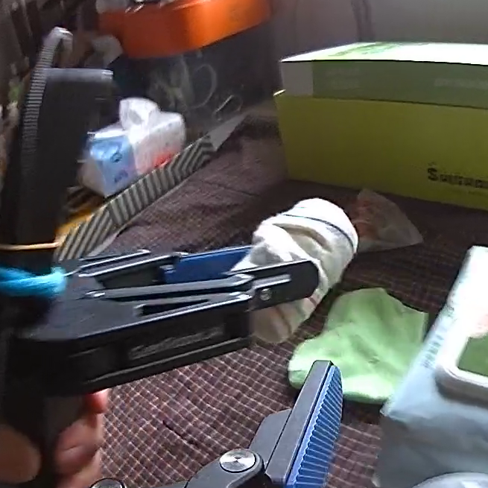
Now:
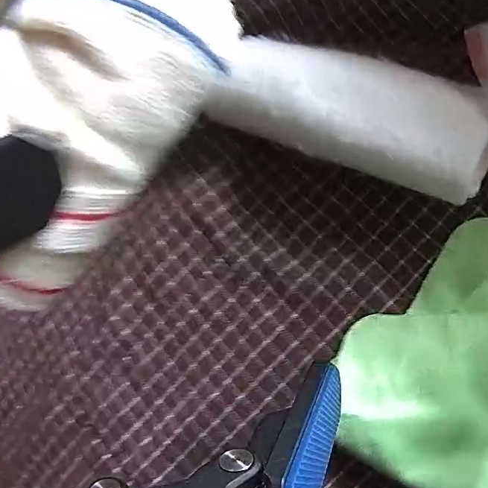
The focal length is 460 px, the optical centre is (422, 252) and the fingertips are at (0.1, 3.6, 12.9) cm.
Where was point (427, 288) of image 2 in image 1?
[326, 324]
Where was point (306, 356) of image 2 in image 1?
[278, 364]
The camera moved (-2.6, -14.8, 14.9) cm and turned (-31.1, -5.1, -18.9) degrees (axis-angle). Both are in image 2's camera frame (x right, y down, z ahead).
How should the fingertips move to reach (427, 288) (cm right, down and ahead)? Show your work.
Match in image 1: (326, 324)
Lens distortion: small
Without the rotation = (326, 324) rotated by (31.1, 5.1, 18.9) degrees = (387, 38)
Disparity in y = 38 − 288 = -250 px
Pixels from centre = 38 − 252 = -214 px
Depth = (focal length × move down − pixels from centre × move ahead) / disparity = (460 × (-14.8) − (-214) × 14.9) / (-250) = (-6808 − (-3188.6)) / (-250) = -3619.4 / (-250) = 14.5 cm
Right of the camera = (x − centre x) × depth / focal length = (427 − 422) × 14.5 / 460 = 0.2 cm
Down from the camera = (y − centre y) × depth / focal length = (288 − 252) × 14.5 / 460 = 1.1 cm
Offset = (right, down, depth) − fingertips = (0.2, 1.1, 14.5) − (0.1, 3.6, 12.9) = (0.1, -2.5, 1.6) cm
Between the fingers? no
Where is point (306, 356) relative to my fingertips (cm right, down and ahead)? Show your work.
Match in image 1: (278, 364)
Lens distortion: large, but it has little effect on this depth
Without the rotation = (278, 364) rotated by (31.1, 5.1, 18.9) degrees = (330, 64)
Disparity in y = 64 − 356 = -292 px
Pixels from centre = 64 − 252 = -188 px
Depth = (focal length × move down − pixels from centre × move ahead) / disparity = (460 × (-14.8) − (-188) × 14.9) / (-292) = (-6808 − (-2801.2)) / (-292) = -4006.8 / (-292) = 13.7 cm
Right of the camera ≈ -3.6 cm
Down from the camera ≈ 3.2 cm
Offset = (right, down, depth) − fingertips = (-3.6, 3.2, 13.7) − (0.1, 3.6, 12.9) = (-3.7, -0.4, 0.8) cm
Between the fingers? maybe
